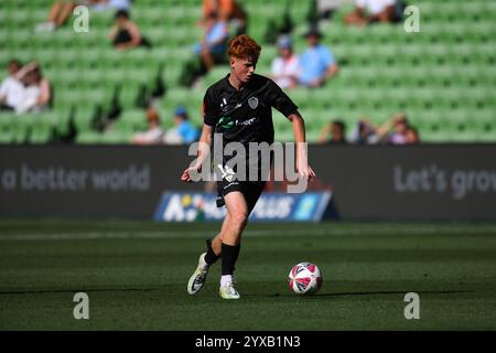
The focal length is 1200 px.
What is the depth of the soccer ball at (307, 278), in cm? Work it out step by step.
Endpoints: (288, 278), (322, 278)
Physical size: about 31.8 cm
Size in the image = 322 - 288 = 34 px
Depth = focal length * physical size / size in the image = 1200 * 31.8 / 34 = 1122.4 cm
